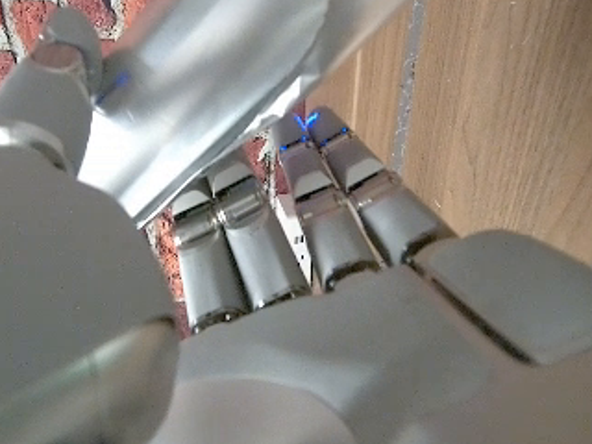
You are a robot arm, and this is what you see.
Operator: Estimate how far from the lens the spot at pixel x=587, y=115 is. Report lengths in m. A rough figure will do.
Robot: 0.23 m from the camera.
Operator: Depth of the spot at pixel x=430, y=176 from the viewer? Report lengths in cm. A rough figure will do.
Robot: Depth: 36 cm.
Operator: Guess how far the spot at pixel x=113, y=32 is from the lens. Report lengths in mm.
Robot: Looks like 510 mm.
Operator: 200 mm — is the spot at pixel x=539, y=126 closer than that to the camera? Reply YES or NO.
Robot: NO
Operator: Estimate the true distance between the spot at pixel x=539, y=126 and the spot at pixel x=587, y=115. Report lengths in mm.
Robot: Just about 28 mm.
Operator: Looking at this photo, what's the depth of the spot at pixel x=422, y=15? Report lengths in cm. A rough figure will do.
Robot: That's 34 cm.
